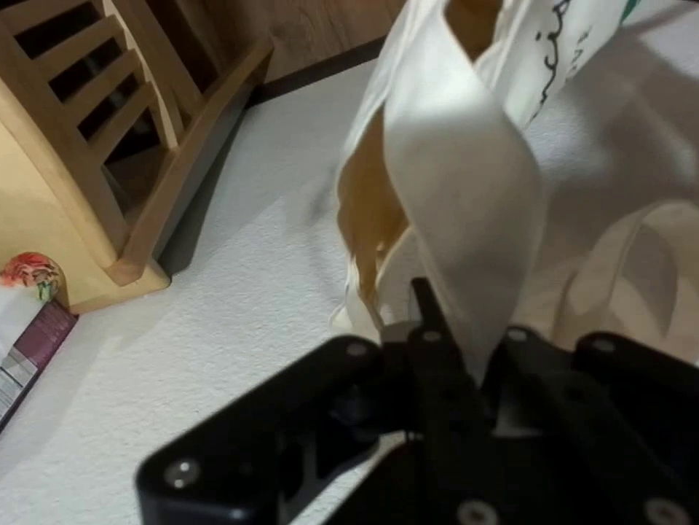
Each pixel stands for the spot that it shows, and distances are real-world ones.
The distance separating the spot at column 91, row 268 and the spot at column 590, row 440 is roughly 69.6 centimetres.
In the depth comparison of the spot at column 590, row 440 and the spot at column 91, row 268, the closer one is the spot at column 590, row 440.
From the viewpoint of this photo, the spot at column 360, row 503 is 8.2 centimetres away.
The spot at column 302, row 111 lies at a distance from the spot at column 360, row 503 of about 105.6 centimetres.
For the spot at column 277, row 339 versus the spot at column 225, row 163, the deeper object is the spot at column 225, row 163.
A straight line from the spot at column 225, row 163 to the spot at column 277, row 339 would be 55.7 centimetres long.
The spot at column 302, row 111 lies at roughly 107.7 centimetres from the camera.
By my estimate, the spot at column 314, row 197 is 75.1 centimetres from the camera.
